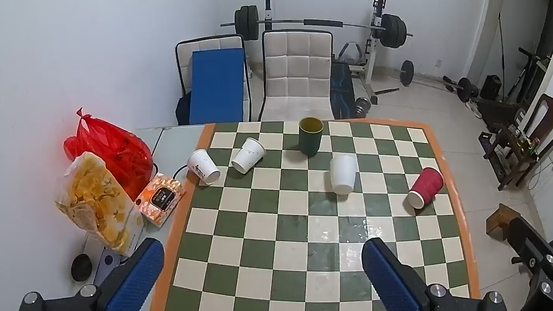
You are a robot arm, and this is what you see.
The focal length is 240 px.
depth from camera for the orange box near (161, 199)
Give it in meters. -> Depth: 0.610m.
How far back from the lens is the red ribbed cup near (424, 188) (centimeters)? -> The camera is 55.6cm from the red ribbed cup near (424, 188).
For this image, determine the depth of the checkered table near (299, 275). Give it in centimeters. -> 51.7cm, roughly.
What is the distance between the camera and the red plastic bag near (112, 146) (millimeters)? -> About 600mm from the camera.
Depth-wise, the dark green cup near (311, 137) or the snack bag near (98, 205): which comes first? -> The snack bag, it seems.
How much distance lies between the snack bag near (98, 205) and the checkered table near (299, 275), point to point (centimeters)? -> The distance is about 48.7cm.
